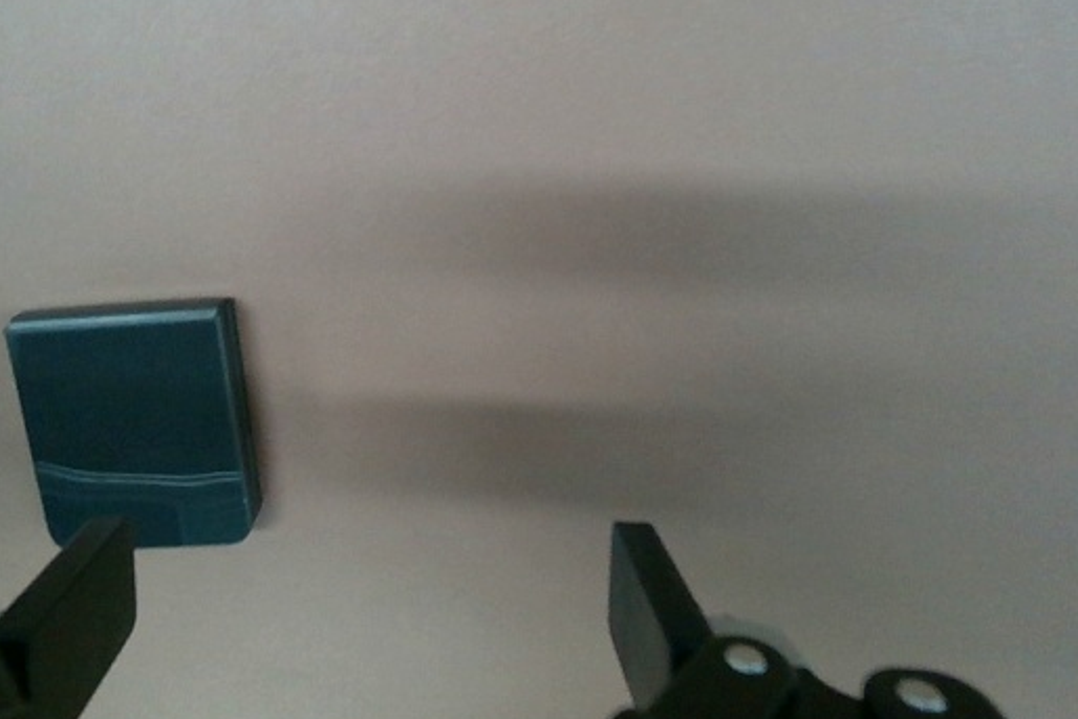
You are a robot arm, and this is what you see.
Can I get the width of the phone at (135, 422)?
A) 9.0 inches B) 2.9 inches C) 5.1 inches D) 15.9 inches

B)

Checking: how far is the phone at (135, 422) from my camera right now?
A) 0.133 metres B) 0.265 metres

B)

